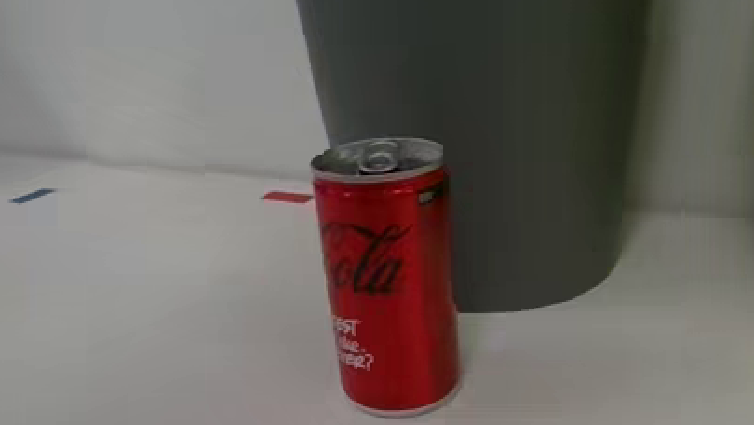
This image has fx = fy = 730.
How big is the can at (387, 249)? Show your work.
Physical span ≈ 11.3 cm
Endpoints: (375, 138), (406, 414)
Span in pixels = √((406 − 375)² + (414 − 138)²) = 278 px
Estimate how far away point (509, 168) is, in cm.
33.9
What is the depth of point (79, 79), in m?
0.70
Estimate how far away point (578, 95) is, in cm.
33.0
